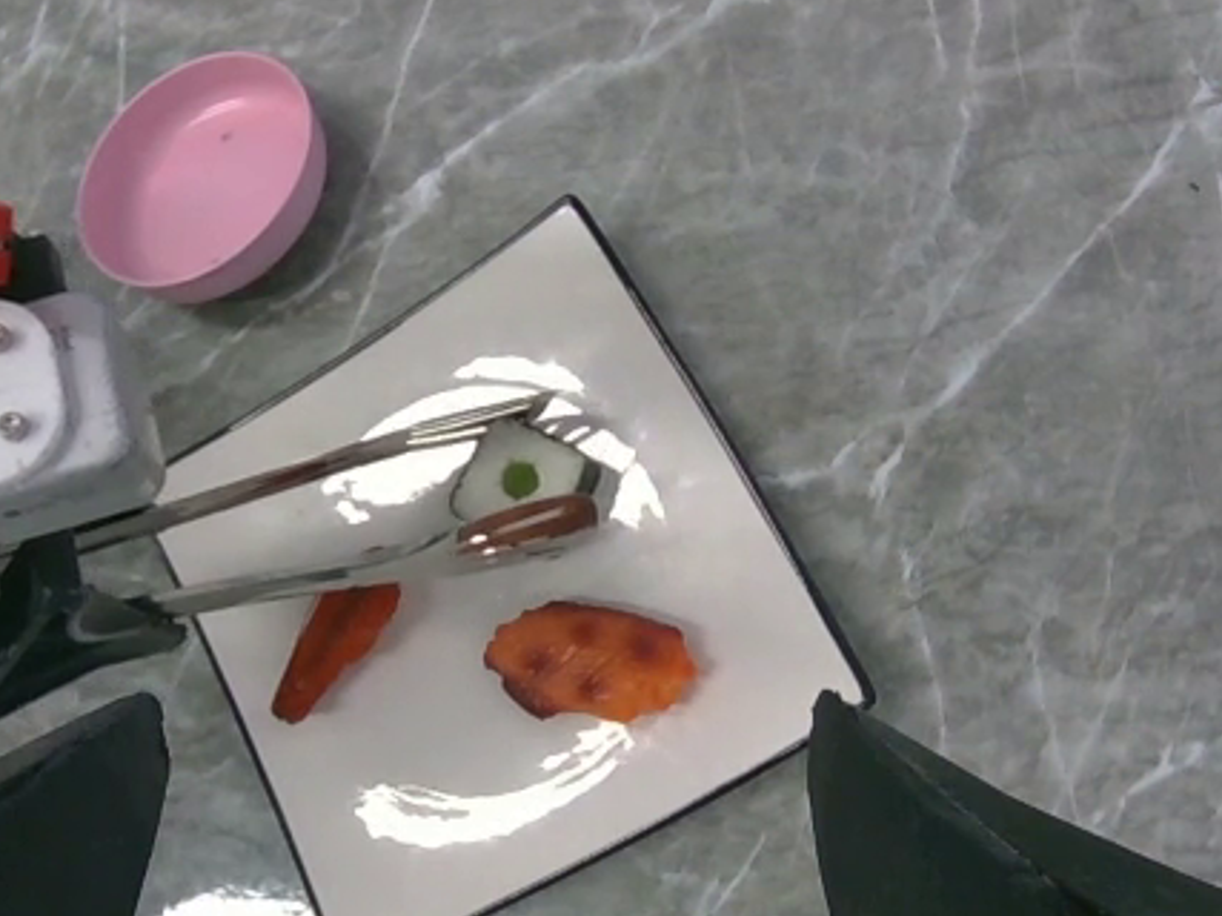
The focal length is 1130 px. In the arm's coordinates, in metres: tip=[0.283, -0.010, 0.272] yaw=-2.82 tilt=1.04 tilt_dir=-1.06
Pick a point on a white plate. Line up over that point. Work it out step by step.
White plate: pixel (424, 797)
Spot straight below the gripper: (730, 731)
Gap right in the image ≈ -0.112 m
Gap up in the image ≈ -0.025 m
Image right, in the arm's axes = (cos(yaw), sin(yaw)) = (cos(-2.82), sin(-2.82)) = (-0.949, -0.316)
Image up, in the arm's axes = (-sin(yaw), cos(yaw)) = (0.316, -0.949)
Move = gap right × image right + gap up × image up = -0.112 × (-0.949, -0.316) + (-0.025) × (0.316, -0.949) = (0.098, 0.059) m
Goal = tip + move = (0.283, -0.010) + (0.098, 0.059) = (0.381, 0.049) m
Length of the move = √(0.098² + 0.059²) = 0.114 m
Already lined up (within 0.02 m)? 0.114 ≥ 0.02, so no
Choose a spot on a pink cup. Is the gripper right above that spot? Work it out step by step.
Pink cup: pixel (201, 181)
Spot straight below the gripper: (730, 731)
Gap right in the image ≈ -0.222 m
Gap up in the image ≈ 0.234 m
Image right, in the arm's axes = (cos(yaw), sin(yaw)) = (cos(-2.82), sin(-2.82)) = (-0.949, -0.316)
Image up, in the arm's axes = (-sin(yaw), cos(yaw)) = (0.316, -0.949)
Move = gap right × image right + gap up × image up = -0.222 × (-0.949, -0.316) + 0.234 × (0.316, -0.949) = (0.285, -0.152) m
Goal = tip + move = (0.283, -0.010) + (0.285, -0.152) = (0.568, -0.162) m
Length of the move = √(0.285² + (-0.152)²) = 0.323 m
Lined up (within 0.02 m)? 0.323 ≥ 0.02, so no
